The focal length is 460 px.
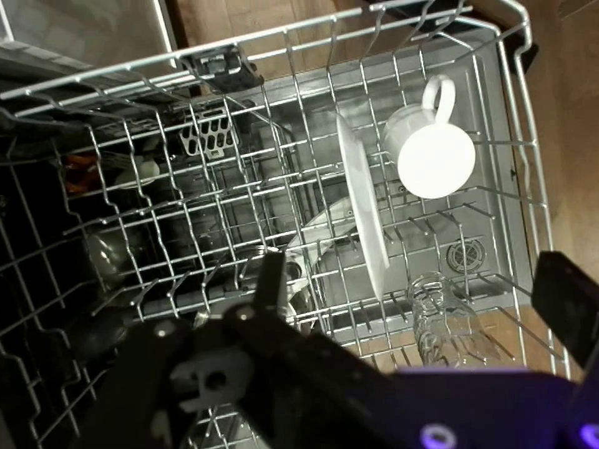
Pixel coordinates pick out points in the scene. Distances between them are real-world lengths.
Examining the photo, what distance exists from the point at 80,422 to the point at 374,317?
0.372m

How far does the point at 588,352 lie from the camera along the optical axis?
124mm

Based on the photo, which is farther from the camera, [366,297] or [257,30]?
[257,30]

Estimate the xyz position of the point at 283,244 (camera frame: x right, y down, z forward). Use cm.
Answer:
(-2.1, 2.8, 63.3)

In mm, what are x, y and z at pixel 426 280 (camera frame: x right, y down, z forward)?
(164, 72, 580)

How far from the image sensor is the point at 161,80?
0.430m

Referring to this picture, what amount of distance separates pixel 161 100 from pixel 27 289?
10.36 inches

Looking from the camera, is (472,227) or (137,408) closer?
(137,408)

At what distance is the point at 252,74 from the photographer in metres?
0.464

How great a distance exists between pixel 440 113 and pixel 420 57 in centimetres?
12.6

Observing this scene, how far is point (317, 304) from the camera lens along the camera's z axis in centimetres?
60.9

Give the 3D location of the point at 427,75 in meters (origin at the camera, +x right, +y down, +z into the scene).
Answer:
(0.157, -0.183, 0.553)

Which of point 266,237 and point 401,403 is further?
point 266,237

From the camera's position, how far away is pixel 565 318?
136mm

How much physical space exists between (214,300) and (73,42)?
14.32 inches

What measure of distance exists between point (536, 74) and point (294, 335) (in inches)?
47.97

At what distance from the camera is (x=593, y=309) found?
4.78 inches

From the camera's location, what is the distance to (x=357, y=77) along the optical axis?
0.565 m

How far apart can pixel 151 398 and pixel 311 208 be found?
547 millimetres

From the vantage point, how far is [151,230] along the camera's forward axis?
2.142 feet

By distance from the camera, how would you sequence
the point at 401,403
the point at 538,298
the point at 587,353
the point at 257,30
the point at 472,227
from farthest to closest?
1. the point at 257,30
2. the point at 472,227
3. the point at 538,298
4. the point at 587,353
5. the point at 401,403

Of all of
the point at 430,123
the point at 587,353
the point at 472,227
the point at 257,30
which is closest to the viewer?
the point at 587,353

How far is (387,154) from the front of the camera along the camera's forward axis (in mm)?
566
